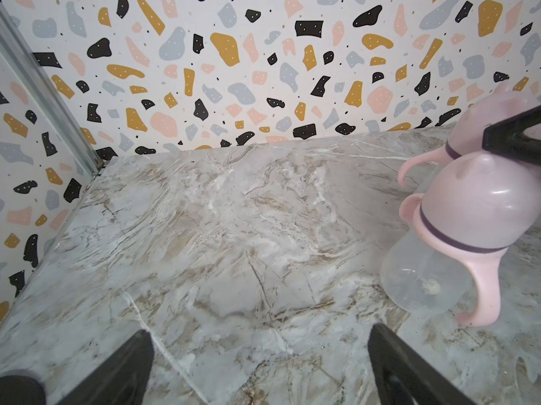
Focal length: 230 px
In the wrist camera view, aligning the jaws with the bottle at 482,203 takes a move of 16 centimetres right and 2 centimetres up.
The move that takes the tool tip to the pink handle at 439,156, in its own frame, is 22 centimetres right, 2 centimetres up and 21 centimetres forward.
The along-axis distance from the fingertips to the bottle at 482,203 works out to 9 centimetres.
